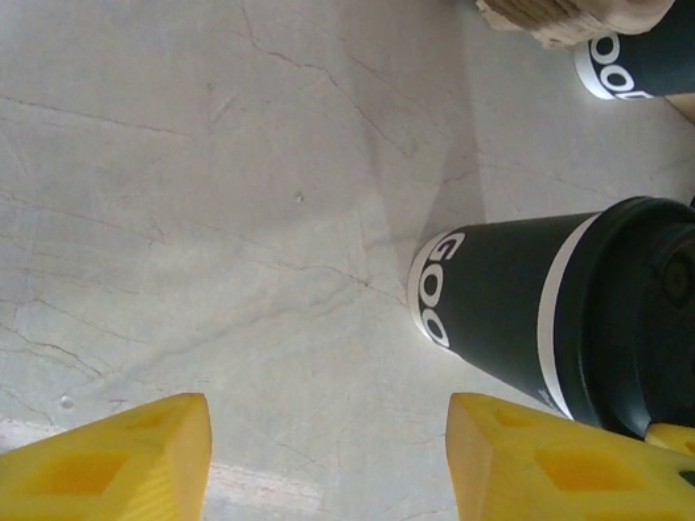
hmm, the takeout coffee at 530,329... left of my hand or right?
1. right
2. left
1
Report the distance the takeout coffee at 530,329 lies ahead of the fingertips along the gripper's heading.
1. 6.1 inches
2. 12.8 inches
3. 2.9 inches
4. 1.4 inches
3
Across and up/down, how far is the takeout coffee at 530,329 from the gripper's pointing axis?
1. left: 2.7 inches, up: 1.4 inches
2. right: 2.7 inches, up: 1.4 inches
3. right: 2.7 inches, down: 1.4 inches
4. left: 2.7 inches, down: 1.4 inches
3
